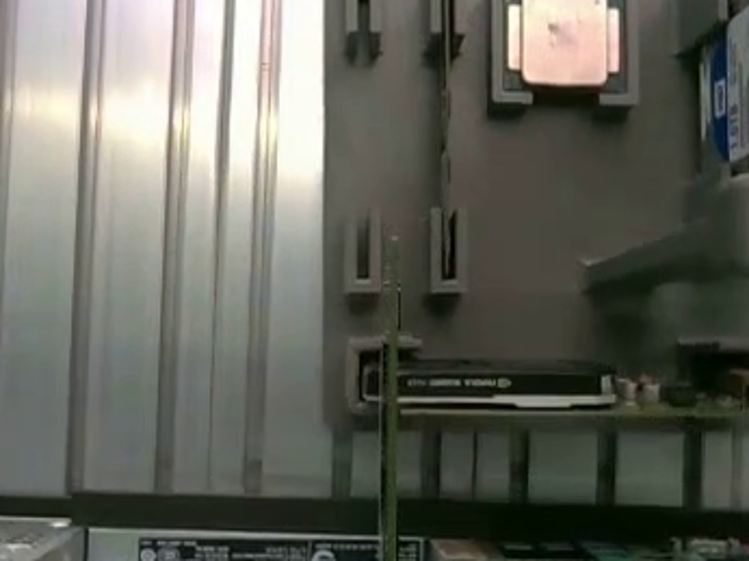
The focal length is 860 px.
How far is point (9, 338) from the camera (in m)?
0.378
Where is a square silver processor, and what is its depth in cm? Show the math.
Location: (568, 50)
Edge pixels: (514, 38), (615, 38)
Apparent size = 615 - 514 = 101 px
Real size ≈ 4.5 cm
Distance from the camera = focal length * real size / apparent size = 860 * 4.5 / 101 = 38.3 cm
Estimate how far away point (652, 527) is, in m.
0.368
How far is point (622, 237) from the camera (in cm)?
38.2
